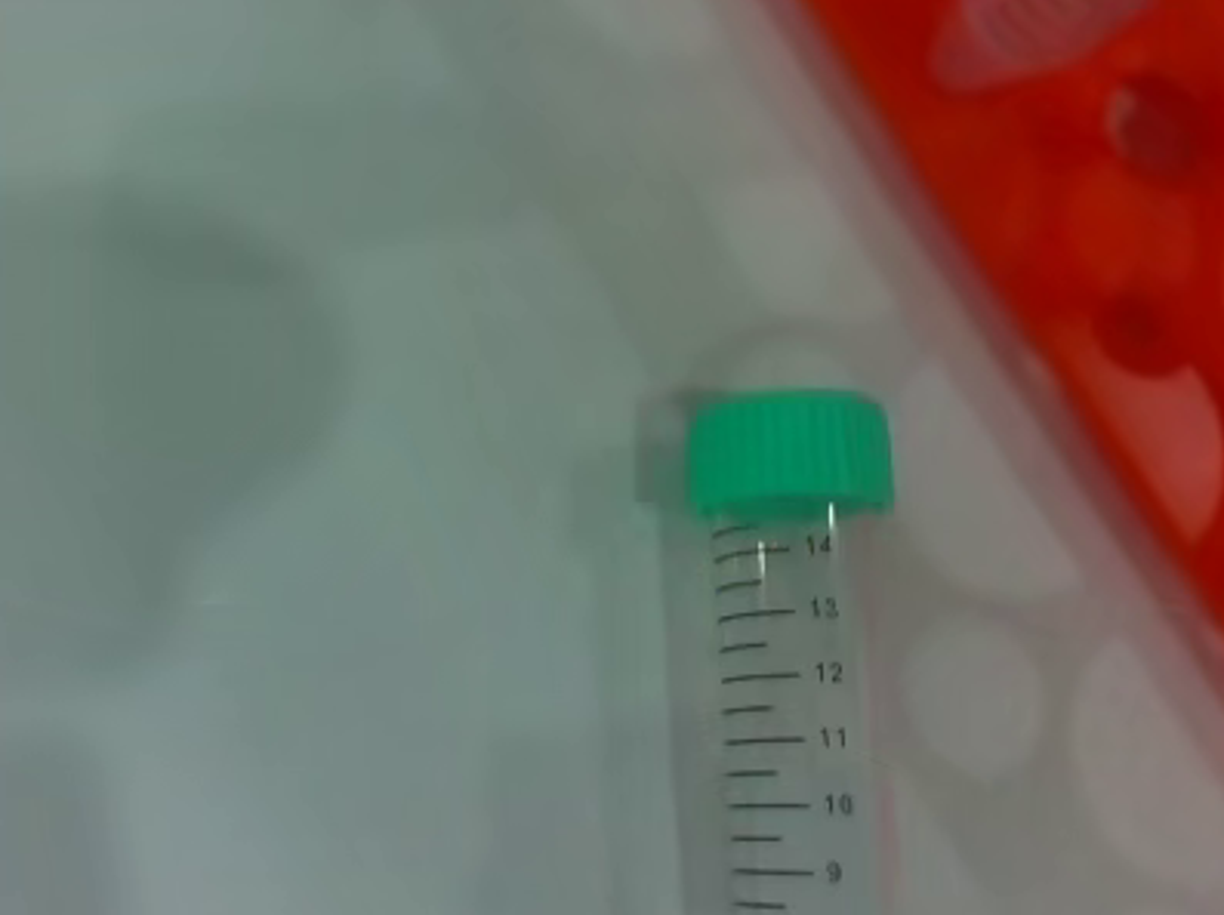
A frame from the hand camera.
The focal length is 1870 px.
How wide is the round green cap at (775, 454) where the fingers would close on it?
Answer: 1.3 cm
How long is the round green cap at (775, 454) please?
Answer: 1.9 cm
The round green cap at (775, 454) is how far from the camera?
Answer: 18.4 cm
